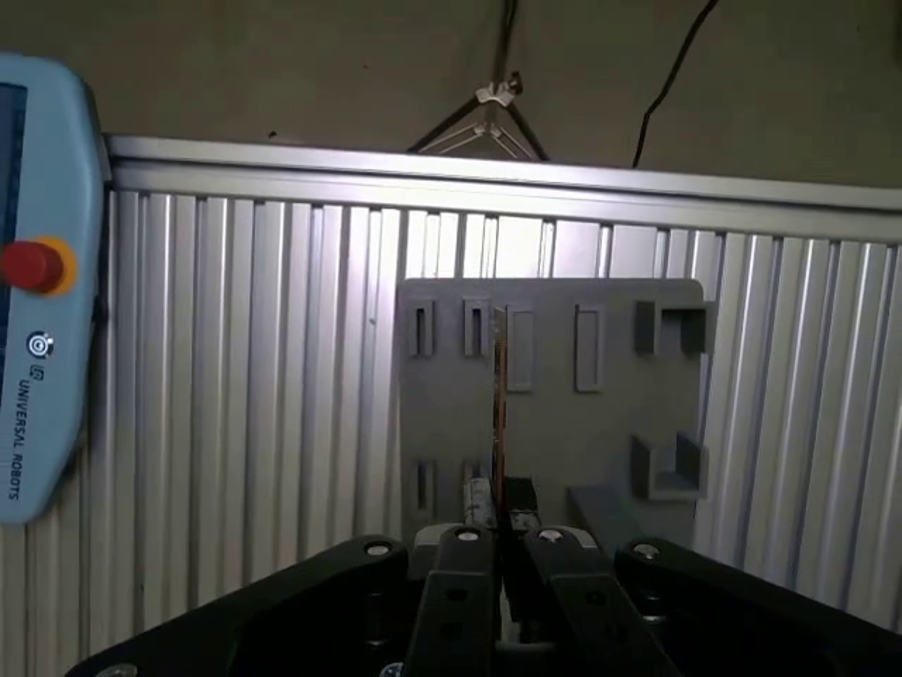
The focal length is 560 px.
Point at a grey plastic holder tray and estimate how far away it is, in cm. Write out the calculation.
Pixel: (606, 353)
Edges: (401, 404), (698, 412)
Size in pixels = sqrt((698 - 401)^2 + (412 - 404)^2) = 297 px
True size: about 20.5 cm
Depth = focal length * true size / size in pixels = 560 * 20.5 / 297 = 38.7 cm
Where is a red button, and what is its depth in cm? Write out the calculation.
Pixel: (30, 264)
Edges: (31, 241), (31, 291)
Size in pixels = 291 - 241 = 50 px
True size: about 2.9 cm
Depth = focal length * true size / size in pixels = 560 * 2.9 / 50 = 32.5 cm
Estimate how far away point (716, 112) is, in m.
1.100
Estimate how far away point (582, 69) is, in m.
1.098
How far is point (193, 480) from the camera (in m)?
0.399
